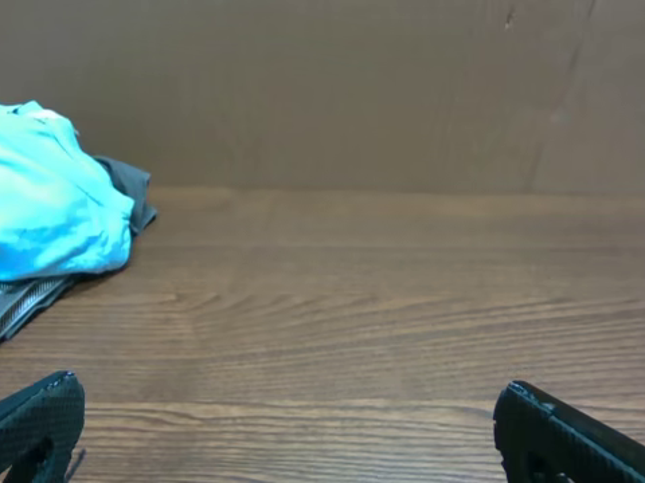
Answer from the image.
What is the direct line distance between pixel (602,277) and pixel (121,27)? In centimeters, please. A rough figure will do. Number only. 59
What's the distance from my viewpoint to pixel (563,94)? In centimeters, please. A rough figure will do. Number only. 58
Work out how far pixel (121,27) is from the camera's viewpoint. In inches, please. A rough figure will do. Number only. 19
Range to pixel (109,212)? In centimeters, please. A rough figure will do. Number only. 40
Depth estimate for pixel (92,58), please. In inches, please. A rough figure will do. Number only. 20
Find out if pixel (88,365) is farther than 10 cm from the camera yes
